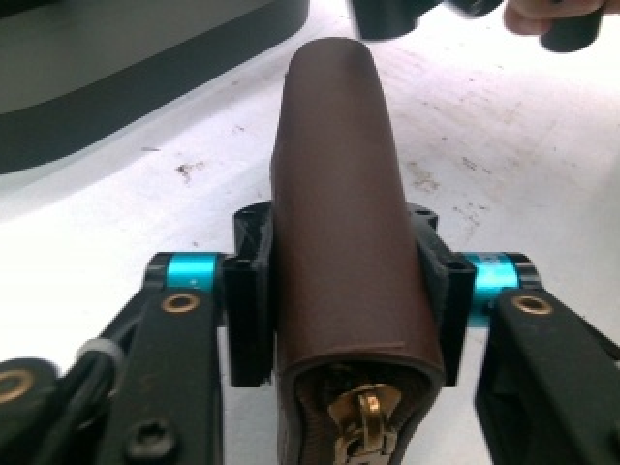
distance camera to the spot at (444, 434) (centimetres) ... 14.0
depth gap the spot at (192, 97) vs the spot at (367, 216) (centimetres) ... 14.0
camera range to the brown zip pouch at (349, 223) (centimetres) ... 8.9
